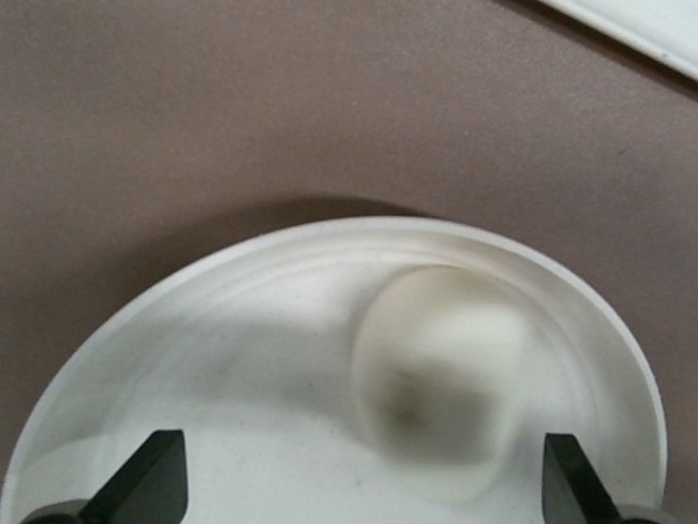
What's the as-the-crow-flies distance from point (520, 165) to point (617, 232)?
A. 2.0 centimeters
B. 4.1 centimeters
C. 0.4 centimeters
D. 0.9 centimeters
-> B.
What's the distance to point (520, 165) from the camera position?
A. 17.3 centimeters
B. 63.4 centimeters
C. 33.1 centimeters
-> A.
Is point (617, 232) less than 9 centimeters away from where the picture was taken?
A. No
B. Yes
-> A.
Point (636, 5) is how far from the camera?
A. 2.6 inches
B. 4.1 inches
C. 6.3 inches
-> C.
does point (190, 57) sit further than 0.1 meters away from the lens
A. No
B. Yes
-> B.
